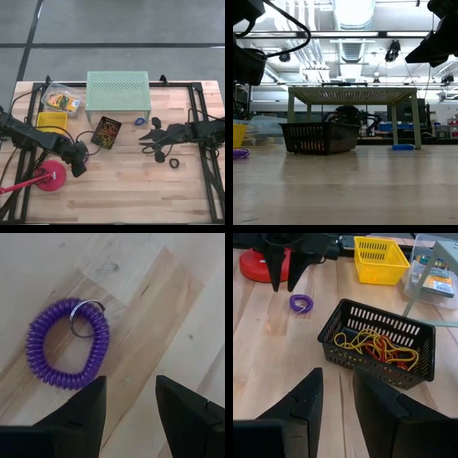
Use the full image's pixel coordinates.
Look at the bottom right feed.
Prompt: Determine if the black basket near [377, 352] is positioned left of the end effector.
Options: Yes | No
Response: No

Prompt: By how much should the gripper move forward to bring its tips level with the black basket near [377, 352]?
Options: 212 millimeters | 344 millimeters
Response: 212 millimeters

